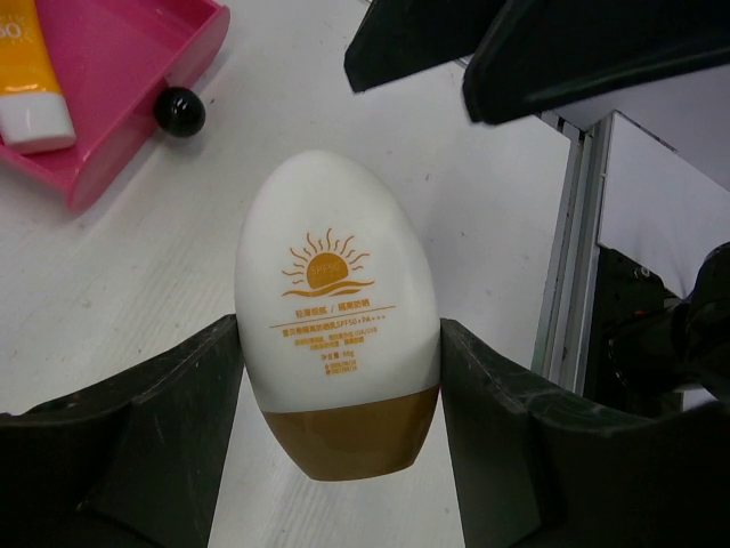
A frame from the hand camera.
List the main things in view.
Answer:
A white bottle with a brown cap, a yellow-orange tube with a white cap, a pink drawer with a round black knob, and black gripper fingers are in view.
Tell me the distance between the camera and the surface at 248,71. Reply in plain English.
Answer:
Its depth is about 0.340 m.
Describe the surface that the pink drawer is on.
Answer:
It is a plain, smooth, whitish-grey surface like a tabletop.
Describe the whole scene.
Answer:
A black gripper holds a white, egg-shaped sunscreen bottle with its brown cap pointing down. Behind it is a pale surface, with a pink drawer at the upper left holding a yellow-orange tube. Metal rails and dark equipment are visible at the right.
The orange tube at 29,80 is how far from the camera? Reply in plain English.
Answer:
Roughly 0.244 m from the viewpoint.
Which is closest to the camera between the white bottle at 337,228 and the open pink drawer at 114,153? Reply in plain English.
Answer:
Closer: the white bottle
